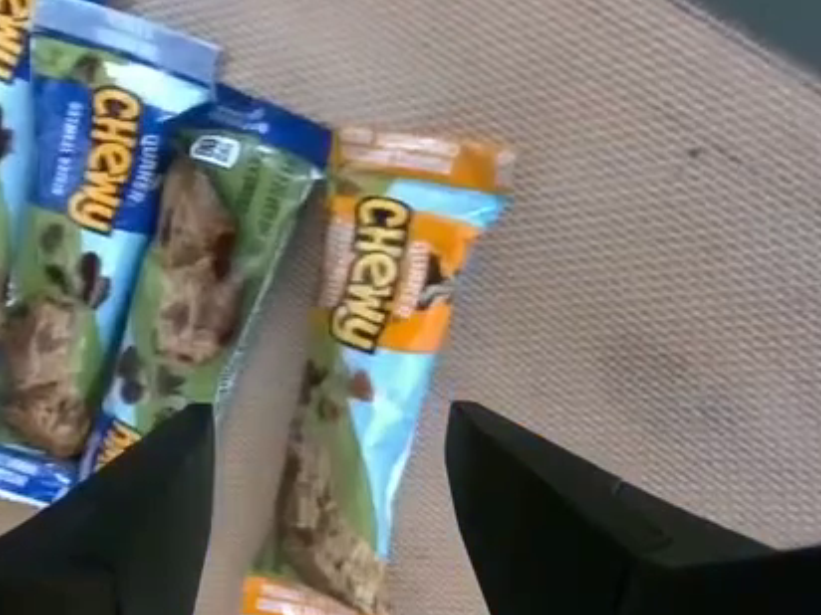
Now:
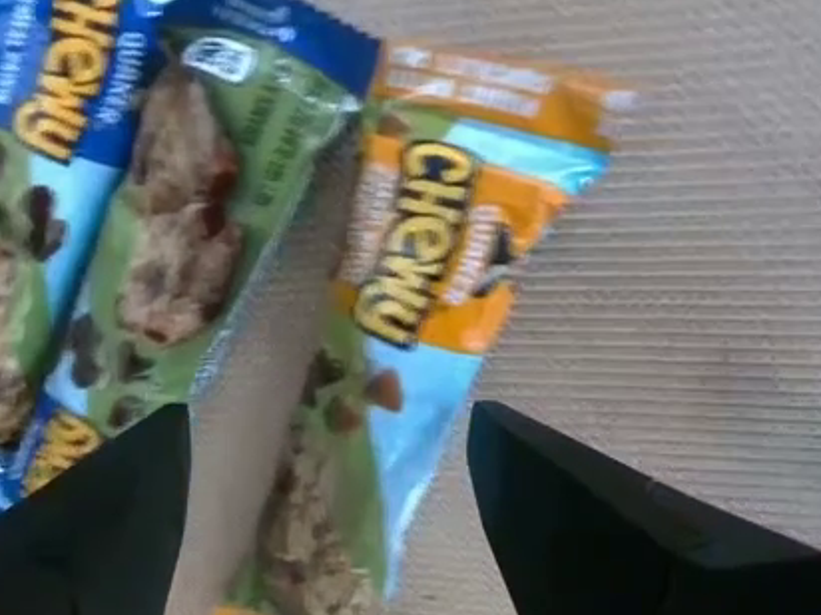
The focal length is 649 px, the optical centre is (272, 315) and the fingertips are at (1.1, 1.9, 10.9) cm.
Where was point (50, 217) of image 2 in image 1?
[98, 276]
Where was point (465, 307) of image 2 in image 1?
[412, 318]
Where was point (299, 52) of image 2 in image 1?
[273, 140]
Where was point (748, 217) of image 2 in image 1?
[619, 233]
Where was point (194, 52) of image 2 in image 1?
[197, 148]
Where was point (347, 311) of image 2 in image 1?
[326, 328]
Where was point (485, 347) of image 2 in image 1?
[432, 347]
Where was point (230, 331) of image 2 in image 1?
[241, 351]
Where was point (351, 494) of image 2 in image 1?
[343, 469]
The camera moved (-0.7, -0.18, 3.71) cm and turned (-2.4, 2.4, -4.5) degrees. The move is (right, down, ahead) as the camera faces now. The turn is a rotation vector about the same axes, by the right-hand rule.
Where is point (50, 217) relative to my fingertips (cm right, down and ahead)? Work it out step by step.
Same point in image 1: (98, 276)
Lens distortion: small
With the camera's turn undone = (98, 276) rotated by (2.4, -2.4, 4.5) degrees = (73, 233)
Shift in x = 73 - 50 = 23 px
Pixels from centre = 73 - 272 = -199 px
Depth = (focal length · move right - pixels from centre · move ahead) / shift = (649 · (-0.7) - (-199) · 3.71) / 23 = (-454.3 - (-738.29)) / 23 = 283.99 / 23 = 12.3 cm
Right of the camera = (x - centre x) · depth / focal length = (50 - 272) · 12.3 / 649 = -4.2 cm
Down from the camera = (y - centre y) · depth / focal length = (217 - 315) · 12.3 / 649 = -1.9 cm
From the fingertips = (right, down, depth) - fingertips = (-4.2, -1.9, 12.3) - (1.1, 1.9, 10.9) = (-5.3, -3.8, 1.4) cm
Between the fingers? no
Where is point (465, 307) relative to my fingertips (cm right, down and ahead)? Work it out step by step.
Same point in image 1: (412, 318)
Lens distortion: small
With the camera's turn undone = (412, 318) rotated by (2.4, -2.4, 4.5) degrees = (384, 301)
Shift in x = 384 - 465 = -81 px
Pixels from centre = 384 - 272 = 112 px
Depth = (focal length · move right - pixels from centre · move ahead) / shift = (649 · (-0.7) - 112 · 3.71) / (-81) = (-454.3 - 415.52) / (-81) = -869.82 / (-81) = 10.7 cm
Right of the camera = (x - centre x) · depth / focal length = (465 - 272) · 10.7 / 649 = 3.2 cm
Down from the camera = (y - centre y) · depth / focal length = (307 - 315) · 10.7 / 649 = -0.1 cm
From the fingertips = (right, down, depth) - fingertips = (3.2, -0.1, 10.7) - (1.1, 1.9, 10.9) = (2.1, -2.0, -0.2) cm
Between the fingers? no
